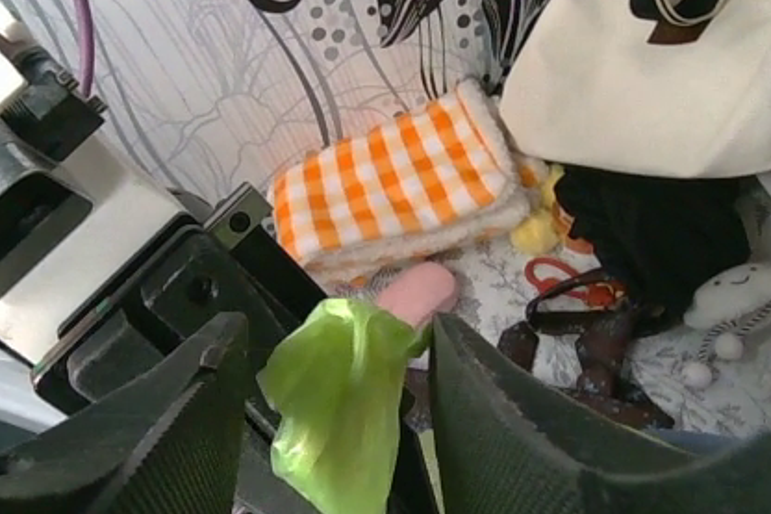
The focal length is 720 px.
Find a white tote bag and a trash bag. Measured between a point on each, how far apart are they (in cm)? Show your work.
White tote bag: pixel (723, 104), depth ≈ 56.7 cm
Trash bag: pixel (330, 381), depth ≈ 14.9 cm
Offset in the image plane ≈ 33.6 cm
Depth offset = 56.7 − 14.9 = 41.8 cm
Straight-line distance = √(offset in the image plane² + depth offset²) = √(33.6² + 41.8²) = 53.6 cm
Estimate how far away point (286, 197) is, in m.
0.767
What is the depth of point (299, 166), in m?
0.803
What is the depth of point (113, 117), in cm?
71.7
